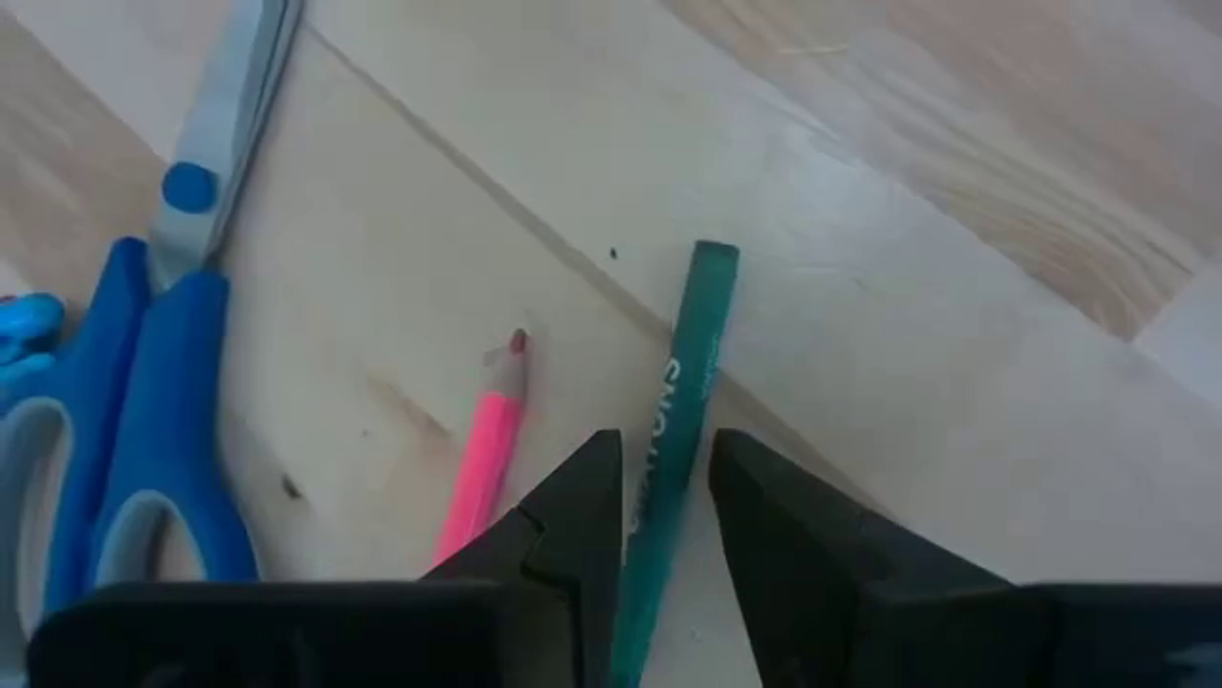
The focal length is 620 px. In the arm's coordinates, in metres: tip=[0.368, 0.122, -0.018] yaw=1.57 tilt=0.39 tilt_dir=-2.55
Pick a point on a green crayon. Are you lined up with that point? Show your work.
Green crayon: at (682, 432)
Spot straight below the gripper: (673, 455)
Offset right in the image ≈ 0.002 m
Offset up in the image ≈ 0.005 m
Image right, in the arm's axes = (cos(yaw), sin(yaw)) = (cos(1.57), sin(1.57)) = (0.001, 1.000)
Image up, in the arm's axes = (-sin(yaw), cos(yaw)) = (-1.000, 0.001)
Move = offset right · image right + offset up · image up = 0.002 · (0.001, 1.000) + 0.005 · (-1.000, 0.001) = (-0.005, 0.002) m
New position = tip + move = (0.368, 0.122) + (-0.005, 0.002) = (0.363, 0.124) m
Length of the move = √((-0.005)² + 0.002²) = 0.005 m
Lined up (within 0.02 m)? 0.005 < 0.02, so yes
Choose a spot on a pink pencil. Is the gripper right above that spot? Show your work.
Pink pencil: at (485, 450)
Spot straight below the gripper: (673, 455)
Offset right in the image ≈ -0.034 m
Offset up in the image ≈ 0.001 m
Image right, in the arm's axes = (cos(yaw), sin(yaw)) = (cos(1.57), sin(1.57)) = (0.001, 1.000)
Image up, in the arm's axes = (-sin(yaw), cos(yaw)) = (-1.000, 0.001)
Move = offset right · image right + offset up · image up = -0.034 · (0.001, 1.000) + 0.001 · (-1.000, 0.001) = (-0.001, -0.034) m
New position = tip + move = (0.368, 0.122) + (-0.001, -0.034) = (0.367, 0.088) m
Length of the move = √((-0.001)² + (-0.034)²) = 0.034 m
Lined up (within 0.02 m)? 0.034 ≥ 0.02, so no
